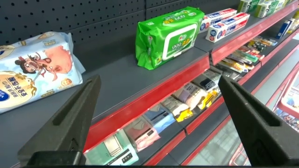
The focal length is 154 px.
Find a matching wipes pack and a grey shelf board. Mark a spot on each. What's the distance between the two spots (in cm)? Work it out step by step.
Matching wipes pack: at (32, 70), depth ≈ 28.6 cm
Grey shelf board: at (117, 81), depth ≈ 36.5 cm
Difference across the image ≈ 14.3 cm
Depth difference = 36.5 - 28.6 = 7.9 cm
Total distance = sqrt(difference across the image^2 + depth difference^2) = sqrt(14.3^2 + 7.9^2) = 16.3 cm
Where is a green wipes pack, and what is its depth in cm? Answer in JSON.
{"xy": [170, 34], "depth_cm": 35.0}
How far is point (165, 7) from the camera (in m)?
0.696
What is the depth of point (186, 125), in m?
0.763
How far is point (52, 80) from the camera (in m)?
0.318
